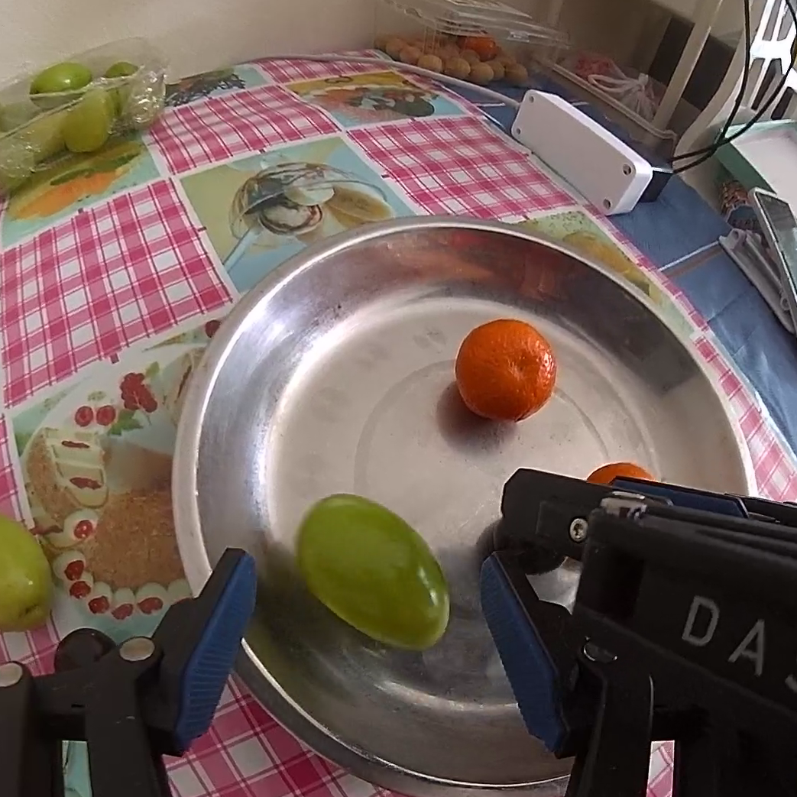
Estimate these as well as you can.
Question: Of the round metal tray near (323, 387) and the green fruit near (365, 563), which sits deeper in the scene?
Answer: Between the green fruit near (365, 563) and the round metal tray near (323, 387), the one that lies farther from the camera is the round metal tray.

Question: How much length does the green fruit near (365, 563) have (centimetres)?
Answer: The true length of the green fruit near (365, 563), not its pixel size, is 5.3cm.

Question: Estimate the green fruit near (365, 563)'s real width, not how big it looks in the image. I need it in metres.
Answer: From the image, the width of the green fruit near (365, 563) is estimated at 0.033m.

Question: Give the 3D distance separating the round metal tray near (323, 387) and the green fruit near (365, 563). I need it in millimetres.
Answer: The distance from the round metal tray near (323, 387) to the green fruit near (365, 563) is 83mm.

